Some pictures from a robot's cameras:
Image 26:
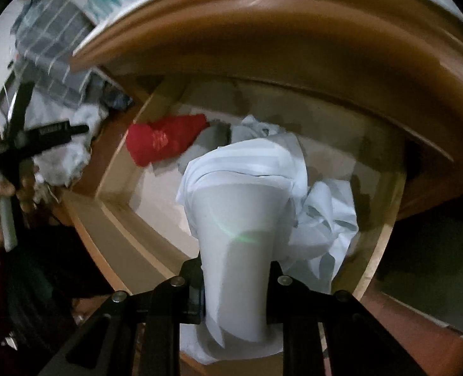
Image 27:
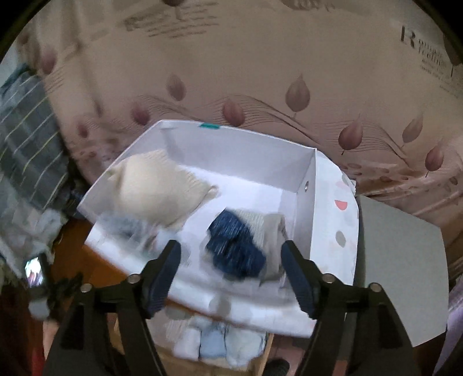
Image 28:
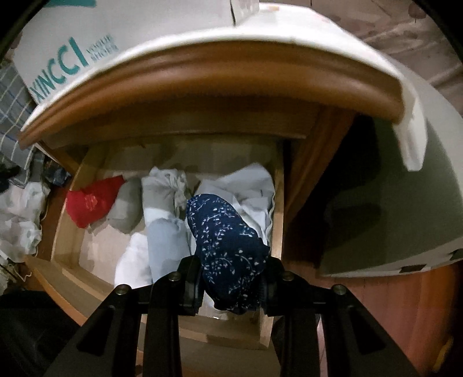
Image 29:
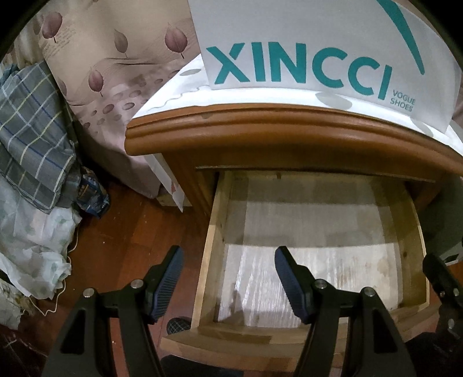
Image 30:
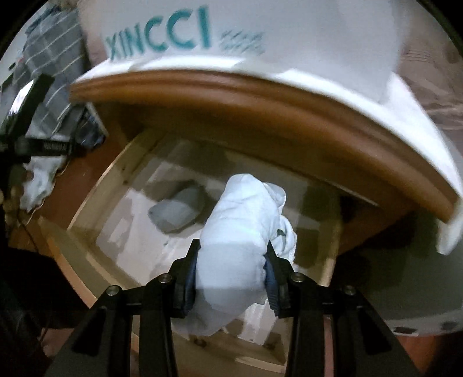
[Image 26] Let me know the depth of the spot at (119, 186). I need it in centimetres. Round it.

31

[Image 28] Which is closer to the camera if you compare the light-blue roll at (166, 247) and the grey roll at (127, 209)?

light-blue roll

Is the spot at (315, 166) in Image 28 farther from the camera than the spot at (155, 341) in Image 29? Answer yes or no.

no

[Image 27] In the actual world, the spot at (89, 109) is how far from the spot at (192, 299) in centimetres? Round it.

64

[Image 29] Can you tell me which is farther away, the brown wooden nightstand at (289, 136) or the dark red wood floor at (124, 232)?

dark red wood floor

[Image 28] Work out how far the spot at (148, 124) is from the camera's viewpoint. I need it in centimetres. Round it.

15

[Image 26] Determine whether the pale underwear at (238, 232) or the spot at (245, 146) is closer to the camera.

pale underwear at (238, 232)

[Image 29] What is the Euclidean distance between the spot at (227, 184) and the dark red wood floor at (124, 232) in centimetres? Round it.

62

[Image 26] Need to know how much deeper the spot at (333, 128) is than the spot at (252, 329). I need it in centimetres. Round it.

17

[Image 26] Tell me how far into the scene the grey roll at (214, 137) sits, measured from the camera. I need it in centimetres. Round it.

26

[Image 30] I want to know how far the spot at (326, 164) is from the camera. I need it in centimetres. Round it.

13

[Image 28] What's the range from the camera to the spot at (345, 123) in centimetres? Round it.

12

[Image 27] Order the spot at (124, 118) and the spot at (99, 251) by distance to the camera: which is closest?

spot at (99, 251)

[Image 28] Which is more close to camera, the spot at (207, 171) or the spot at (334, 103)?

spot at (334, 103)

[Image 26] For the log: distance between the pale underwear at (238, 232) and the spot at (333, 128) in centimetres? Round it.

23

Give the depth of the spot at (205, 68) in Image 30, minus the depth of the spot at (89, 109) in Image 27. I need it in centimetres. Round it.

-31

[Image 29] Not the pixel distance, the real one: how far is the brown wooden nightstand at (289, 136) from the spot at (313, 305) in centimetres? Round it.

11

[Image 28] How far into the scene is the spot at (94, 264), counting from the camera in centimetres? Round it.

25

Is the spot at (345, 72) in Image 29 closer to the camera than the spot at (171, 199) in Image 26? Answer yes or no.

yes

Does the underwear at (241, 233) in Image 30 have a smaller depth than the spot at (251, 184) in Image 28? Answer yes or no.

yes

